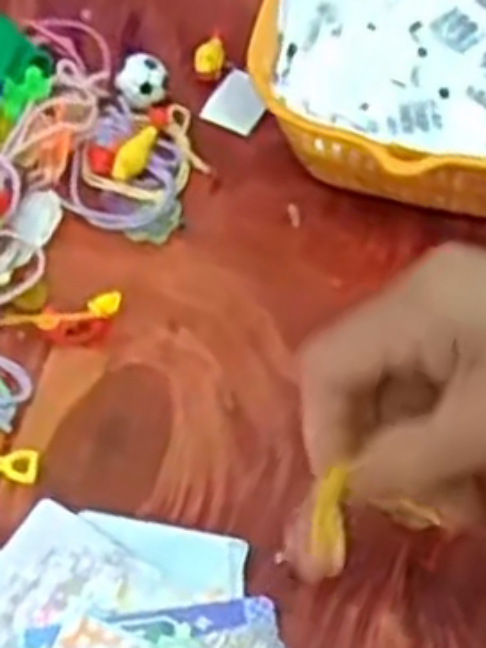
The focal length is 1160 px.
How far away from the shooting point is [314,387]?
0.354 m

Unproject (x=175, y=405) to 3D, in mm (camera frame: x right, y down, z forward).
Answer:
(-25, 31, 435)

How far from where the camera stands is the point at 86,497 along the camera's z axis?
1.372 feet

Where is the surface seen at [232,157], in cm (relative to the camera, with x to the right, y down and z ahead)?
(-0.4, -7.0, 49.6)

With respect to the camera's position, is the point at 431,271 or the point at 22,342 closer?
the point at 431,271

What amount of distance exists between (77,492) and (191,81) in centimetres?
19.7

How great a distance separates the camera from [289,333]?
0.448 metres

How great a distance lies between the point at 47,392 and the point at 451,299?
0.569 ft

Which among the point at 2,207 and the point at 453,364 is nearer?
the point at 453,364

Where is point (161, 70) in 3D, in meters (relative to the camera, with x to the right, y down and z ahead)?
(-0.034, -0.106, 0.499)

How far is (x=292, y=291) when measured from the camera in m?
0.461

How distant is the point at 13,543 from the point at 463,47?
0.875ft

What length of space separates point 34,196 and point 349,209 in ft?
0.422

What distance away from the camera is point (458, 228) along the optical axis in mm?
474

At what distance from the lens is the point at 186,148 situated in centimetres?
49.5

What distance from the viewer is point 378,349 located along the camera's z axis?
0.338 m

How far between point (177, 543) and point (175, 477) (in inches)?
1.14

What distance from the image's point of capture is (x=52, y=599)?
385mm

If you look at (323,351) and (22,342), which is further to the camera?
(22,342)

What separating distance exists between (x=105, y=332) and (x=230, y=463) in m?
0.075

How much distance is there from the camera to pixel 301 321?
0.453 metres
